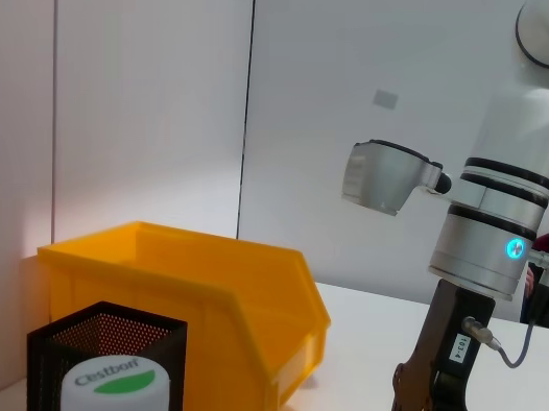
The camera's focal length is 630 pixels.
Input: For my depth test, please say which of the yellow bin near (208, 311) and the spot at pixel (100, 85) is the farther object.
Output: The spot at pixel (100, 85)
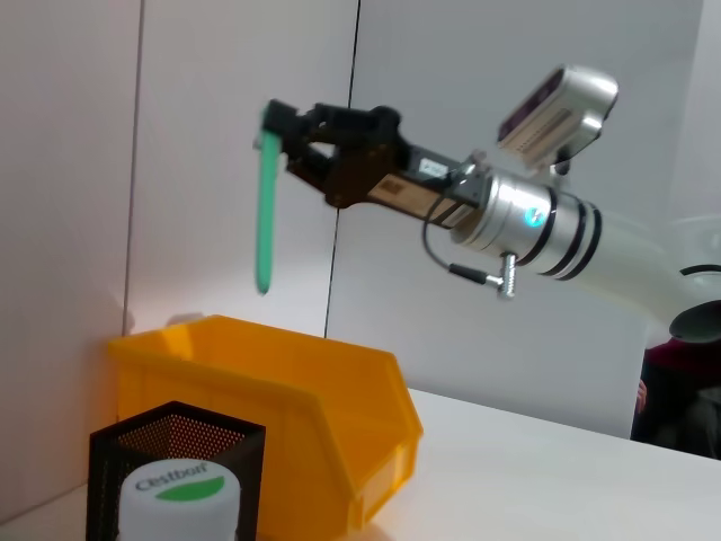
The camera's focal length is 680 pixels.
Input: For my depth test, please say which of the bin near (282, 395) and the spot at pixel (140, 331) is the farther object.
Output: The spot at pixel (140, 331)
